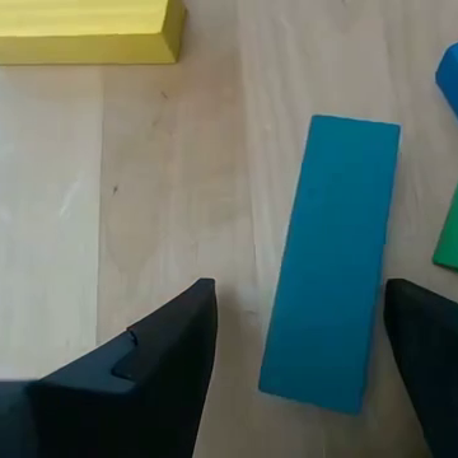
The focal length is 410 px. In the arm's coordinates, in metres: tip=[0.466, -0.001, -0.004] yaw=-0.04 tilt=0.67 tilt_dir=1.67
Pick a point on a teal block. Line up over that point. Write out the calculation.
Teal block: at (331, 260)
Going straight down, the gripper lands at: (302, 304)
Offset right in the image ≈ 0.007 m
Offset up in the image ≈ 0.008 m
Image right, in the arm's axes = (cos(yaw), sin(yaw)) = (cos(-0.04), sin(-0.04)) = (0.999, -0.040)
Image up, in the arm's axes = (-sin(yaw), cos(yaw)) = (0.040, 0.999)
Move = offset right · image right + offset up · image up = 0.007 · (0.999, -0.040) + 0.008 · (0.040, 0.999) = (0.007, 0.008) m
Target = tip + move = (0.466, -0.001) + (0.007, 0.008) = (0.473, 0.007) m
Length of the move = √(0.007² + 0.008²) = 0.011 m
Lined up before the move (within 0.02 m)? 0.011 < 0.02, so yes
